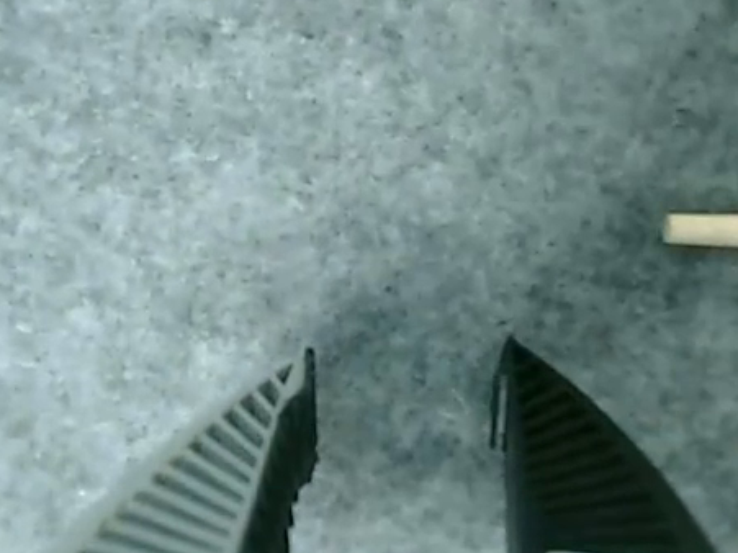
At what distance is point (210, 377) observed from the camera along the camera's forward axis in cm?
15.9

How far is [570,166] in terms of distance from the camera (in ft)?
0.464

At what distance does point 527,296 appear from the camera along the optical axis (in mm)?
150

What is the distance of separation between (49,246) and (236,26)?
5.9 cm

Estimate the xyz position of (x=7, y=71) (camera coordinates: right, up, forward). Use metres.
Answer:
(-0.070, 0.040, 0.144)

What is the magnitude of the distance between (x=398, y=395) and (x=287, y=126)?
0.060m

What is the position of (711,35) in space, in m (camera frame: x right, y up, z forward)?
(0.062, 0.044, 0.133)

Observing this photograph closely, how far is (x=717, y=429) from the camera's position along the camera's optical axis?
15.5 cm

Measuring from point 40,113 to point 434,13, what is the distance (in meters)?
0.079

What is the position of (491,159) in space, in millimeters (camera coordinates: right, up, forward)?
(24, 22, 142)

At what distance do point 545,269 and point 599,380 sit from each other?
0.026 meters

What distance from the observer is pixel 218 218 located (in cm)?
14.9

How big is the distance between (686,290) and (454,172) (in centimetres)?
5.1

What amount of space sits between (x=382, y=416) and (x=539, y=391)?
1.74 inches

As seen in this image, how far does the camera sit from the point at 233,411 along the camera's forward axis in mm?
109

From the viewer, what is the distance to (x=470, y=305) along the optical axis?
0.151 metres

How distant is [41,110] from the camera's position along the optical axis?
0.145 metres

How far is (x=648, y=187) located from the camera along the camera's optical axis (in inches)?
5.58
